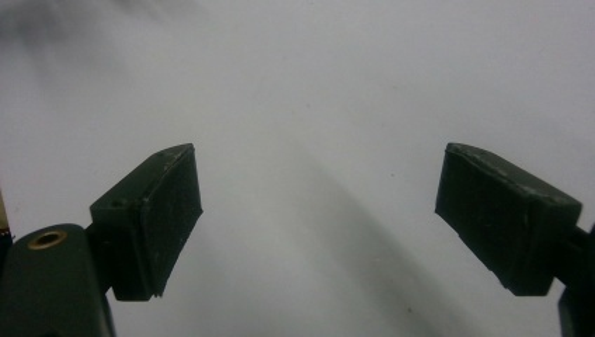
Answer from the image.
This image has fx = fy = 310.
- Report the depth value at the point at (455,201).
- The camera sees the point at (455,201) at a depth of 90 mm.
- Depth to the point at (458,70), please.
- Measured from the camera, the point at (458,70) is 179 mm away.
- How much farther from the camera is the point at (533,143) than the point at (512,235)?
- The depth of the point at (533,143) exceeds that of the point at (512,235) by 77 mm.
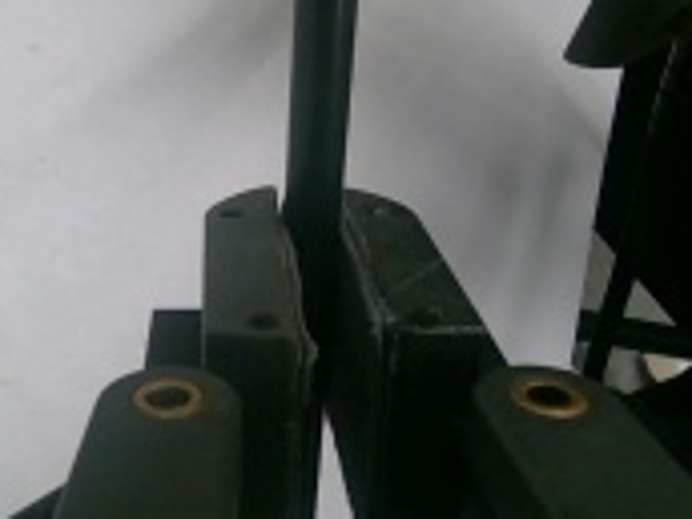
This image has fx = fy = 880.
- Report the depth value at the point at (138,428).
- The camera sees the point at (138,428) at a depth of 69 mm.
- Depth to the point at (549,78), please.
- Measured from the camera, the point at (549,78) is 393 mm away.
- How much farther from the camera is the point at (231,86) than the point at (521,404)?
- The depth of the point at (231,86) exceeds that of the point at (521,404) by 174 mm.
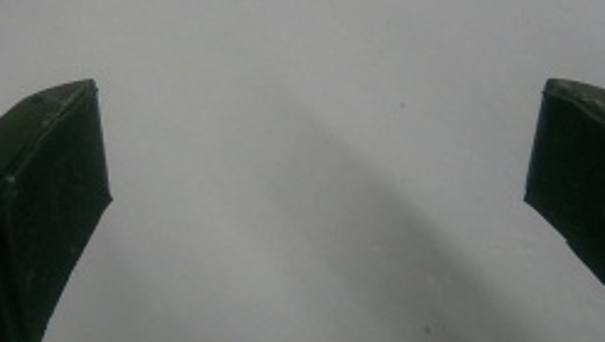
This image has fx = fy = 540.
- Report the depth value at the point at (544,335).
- The camera sees the point at (544,335) at a depth of 132 mm.
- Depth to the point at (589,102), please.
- Measured from the camera, the point at (589,102) is 85 mm away.
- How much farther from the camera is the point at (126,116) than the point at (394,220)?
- The depth of the point at (126,116) exceeds that of the point at (394,220) by 27 mm.
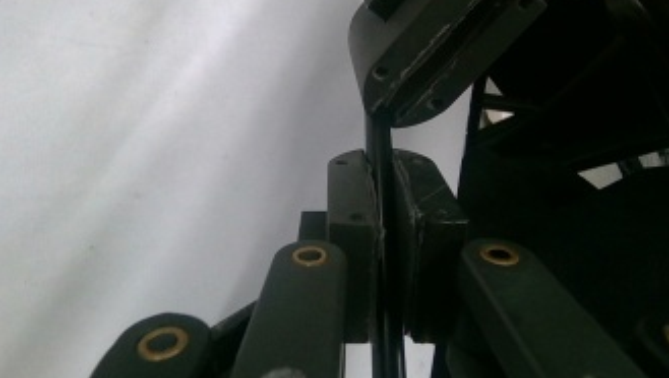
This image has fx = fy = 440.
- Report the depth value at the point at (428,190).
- The camera sees the point at (428,190) at a depth of 83 mm.
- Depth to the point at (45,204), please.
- Measured from the camera, the point at (45,204) is 119 mm away.
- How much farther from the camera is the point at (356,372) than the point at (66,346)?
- The depth of the point at (356,372) exceeds that of the point at (66,346) by 56 mm.
